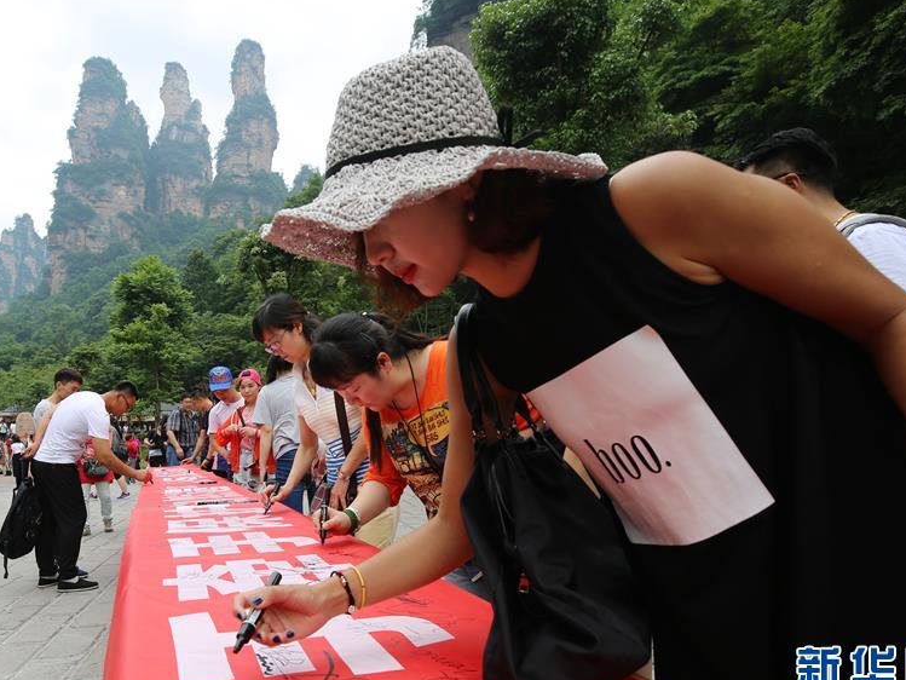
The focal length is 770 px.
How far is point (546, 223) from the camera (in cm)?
101.5
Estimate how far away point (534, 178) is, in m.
1.003
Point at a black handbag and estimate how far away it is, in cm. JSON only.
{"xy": [547, 562], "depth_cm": 96.5}
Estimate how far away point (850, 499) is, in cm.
91.7
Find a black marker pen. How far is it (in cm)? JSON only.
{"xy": [253, 618], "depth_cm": 109.5}
